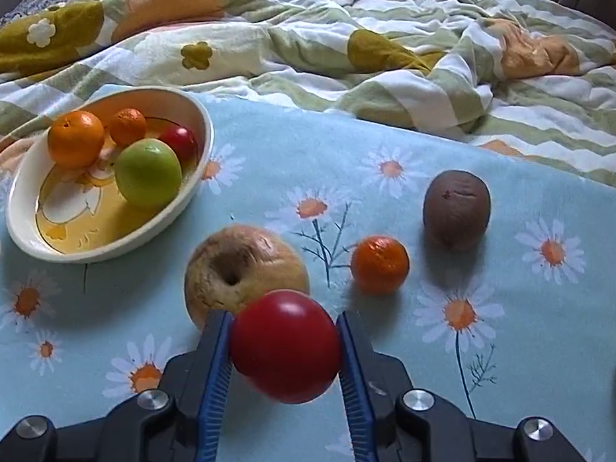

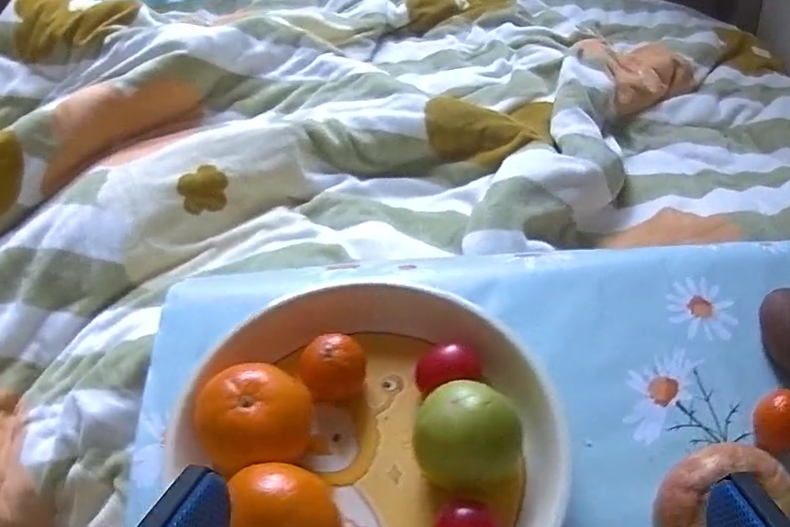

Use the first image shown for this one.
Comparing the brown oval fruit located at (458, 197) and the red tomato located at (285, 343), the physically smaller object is the red tomato.
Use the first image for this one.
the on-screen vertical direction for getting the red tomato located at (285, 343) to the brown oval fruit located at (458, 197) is up
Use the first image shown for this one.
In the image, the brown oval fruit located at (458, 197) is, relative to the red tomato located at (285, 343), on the right.
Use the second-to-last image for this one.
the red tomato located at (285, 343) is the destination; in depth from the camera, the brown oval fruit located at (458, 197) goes closer
